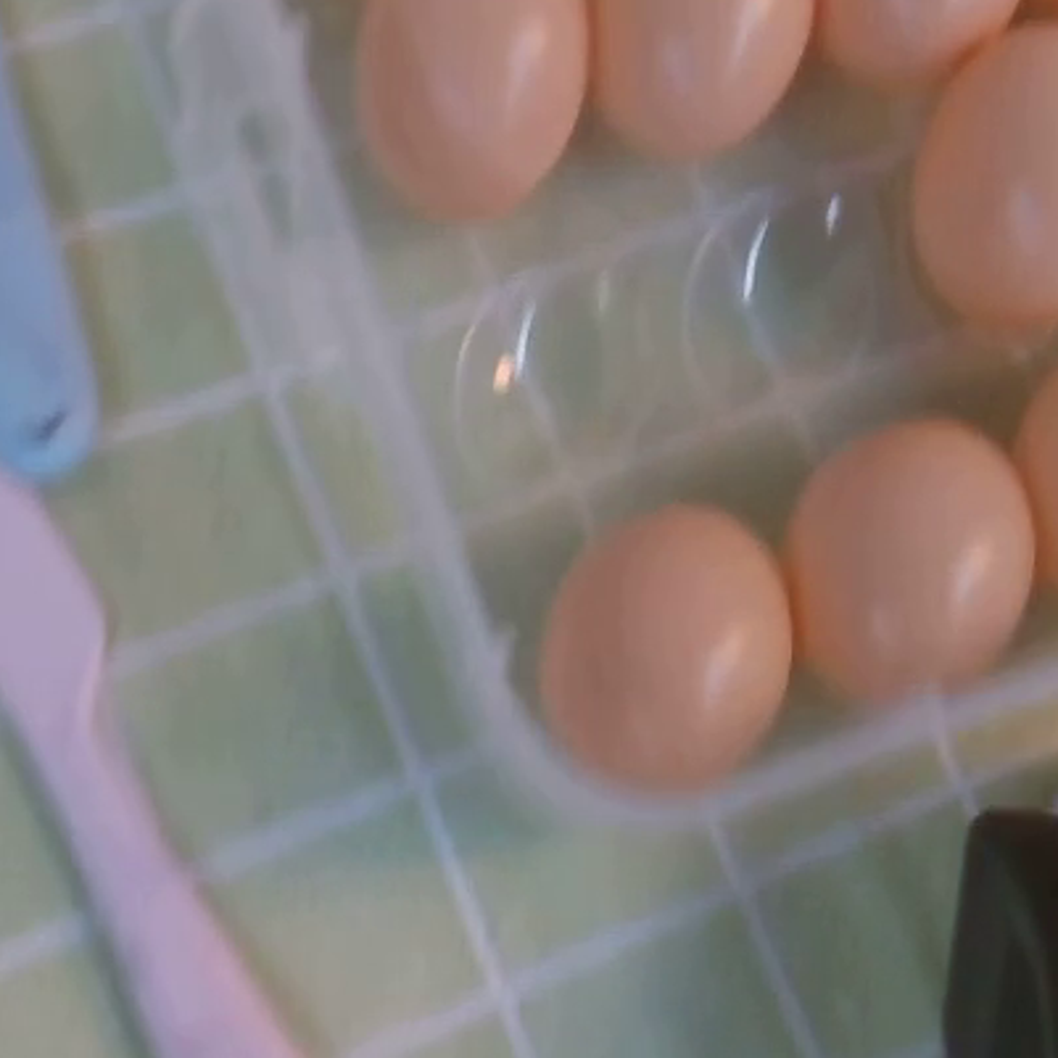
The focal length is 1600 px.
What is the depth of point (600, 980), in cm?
29.1
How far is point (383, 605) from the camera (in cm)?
30.4
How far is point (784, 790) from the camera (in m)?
0.30
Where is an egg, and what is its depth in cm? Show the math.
Location: (1035, 162)
Endpoints: (1032, 25), (1032, 328)
Apparent size = 328 − 25 = 303 px
True size ≈ 5.7 cm
Distance from the camera = focal length × true size / apparent size = 1600 × 5.7 / 303 = 30.1 cm
